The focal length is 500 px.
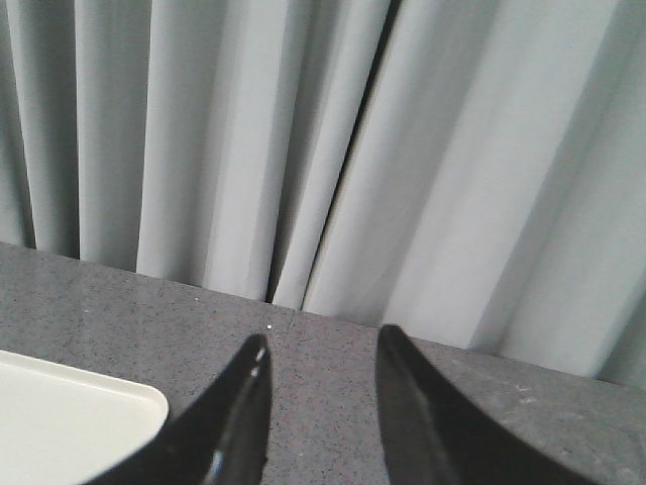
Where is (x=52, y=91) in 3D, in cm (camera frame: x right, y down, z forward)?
(-33.6, -17.5, 63.1)

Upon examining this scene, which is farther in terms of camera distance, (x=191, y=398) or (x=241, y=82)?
(x=241, y=82)

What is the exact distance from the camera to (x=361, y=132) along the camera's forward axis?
58.6 centimetres

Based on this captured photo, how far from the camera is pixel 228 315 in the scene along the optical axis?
651mm

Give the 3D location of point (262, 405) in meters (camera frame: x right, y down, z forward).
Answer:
(-0.010, 0.032, 0.092)

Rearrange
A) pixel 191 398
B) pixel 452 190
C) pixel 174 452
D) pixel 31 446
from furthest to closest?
pixel 452 190
pixel 191 398
pixel 31 446
pixel 174 452

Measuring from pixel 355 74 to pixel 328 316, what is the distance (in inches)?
12.76

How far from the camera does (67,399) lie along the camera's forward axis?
1.594 feet

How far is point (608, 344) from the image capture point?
2.172ft

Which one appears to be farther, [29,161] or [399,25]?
[29,161]

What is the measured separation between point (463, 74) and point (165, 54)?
341mm

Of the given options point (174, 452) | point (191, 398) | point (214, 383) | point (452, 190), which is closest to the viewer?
point (174, 452)

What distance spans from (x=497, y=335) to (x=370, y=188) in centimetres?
29.2

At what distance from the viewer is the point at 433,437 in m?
0.070

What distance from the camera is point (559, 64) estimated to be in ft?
1.739

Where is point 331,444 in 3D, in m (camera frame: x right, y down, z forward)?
(0.012, 0.213, 0.500)

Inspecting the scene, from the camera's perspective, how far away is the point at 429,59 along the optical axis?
1.804ft

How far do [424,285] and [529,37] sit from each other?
1.079ft

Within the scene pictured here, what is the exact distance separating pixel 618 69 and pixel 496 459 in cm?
60.4

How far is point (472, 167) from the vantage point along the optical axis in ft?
1.989

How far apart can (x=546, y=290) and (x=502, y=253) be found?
4.15 inches

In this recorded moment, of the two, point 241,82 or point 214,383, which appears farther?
point 241,82

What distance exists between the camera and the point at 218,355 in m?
0.583
